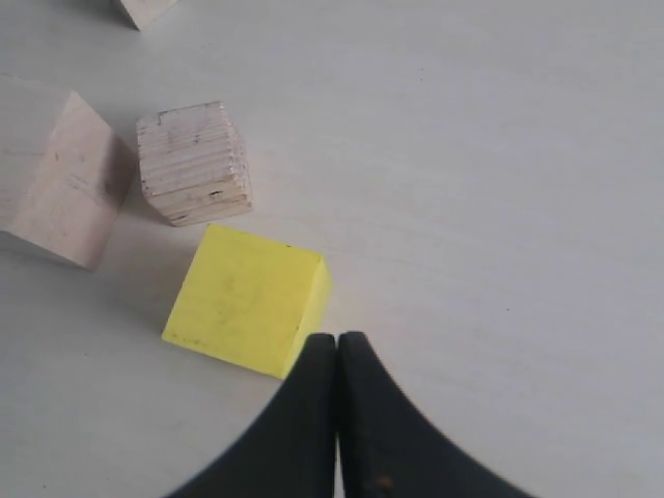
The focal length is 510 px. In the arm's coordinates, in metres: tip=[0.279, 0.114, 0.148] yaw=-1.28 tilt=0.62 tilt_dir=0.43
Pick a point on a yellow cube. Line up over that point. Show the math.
Yellow cube: at (252, 298)
Spot straight below the gripper: (356, 365)
Gap right in the image ~ -0.045 m
Gap up in the image ~ 0.030 m
Image right, in the arm's axes = (cos(yaw), sin(yaw)) = (cos(-1.28), sin(-1.28)) = (0.287, -0.958)
Image up, in the arm's axes = (-sin(yaw), cos(yaw)) = (0.958, 0.287)
Move = gap right * image right + gap up * image up = -0.045 * (0.287, -0.958) + 0.030 * (0.958, 0.287) = (0.016, 0.052) m
Target = tip + move = (0.279, 0.114) + (0.016, 0.052) = (0.295, 0.166) m
Length of the move = sqrt(0.016**2 + 0.052**2) = 0.054 m
Lined up already (within 0.02 m)? 0.054 >= 0.02, so no
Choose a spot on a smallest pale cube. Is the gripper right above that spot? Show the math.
Smallest pale cube: at (192, 155)
Spot straight below the gripper: (356, 365)
Gap right in the image ~ -0.086 m
Gap up in the image ~ 0.109 m
Image right, in the arm's axes = (cos(yaw), sin(yaw)) = (cos(-1.28), sin(-1.28)) = (0.287, -0.958)
Image up, in the arm's axes = (-sin(yaw), cos(yaw)) = (0.958, 0.287)
Move = gap right * image right + gap up * image up = -0.086 * (0.287, -0.958) + 0.109 * (0.958, 0.287) = (0.080, 0.114) m
Target = tip + move = (0.279, 0.114) + (0.080, 0.114) = (0.359, 0.228) m
Length of the move = sqrt(0.080**2 + 0.114**2) = 0.139 m
Lined up (within 0.02 m)? 0.139 >= 0.02, so no
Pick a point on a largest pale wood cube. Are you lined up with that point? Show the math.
Largest pale wood cube: at (67, 170)
Spot straight below the gripper: (356, 365)
Gap right in the image ~ -0.147 m
Gap up in the image ~ 0.097 m
Image right, in the arm's axes = (cos(yaw), sin(yaw)) = (cos(-1.28), sin(-1.28)) = (0.287, -0.958)
Image up, in the arm's axes = (-sin(yaw), cos(yaw)) = (0.958, 0.287)
Move = gap right * image right + gap up * image up = -0.147 * (0.287, -0.958) + 0.097 * (0.958, 0.287) = (0.051, 0.169) m
Target = tip + move = (0.279, 0.114) + (0.051, 0.169) = (0.330, 0.283) m
Length of the move = sqrt(0.051**2 + 0.169**2) = 0.177 m
Lined up (within 0.02 m)? 0.177 >= 0.02, so no
